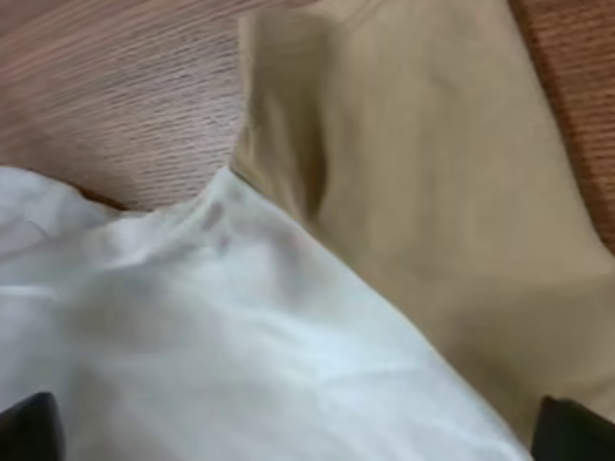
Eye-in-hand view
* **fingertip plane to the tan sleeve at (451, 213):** 5.5 cm
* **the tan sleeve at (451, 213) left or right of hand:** Right
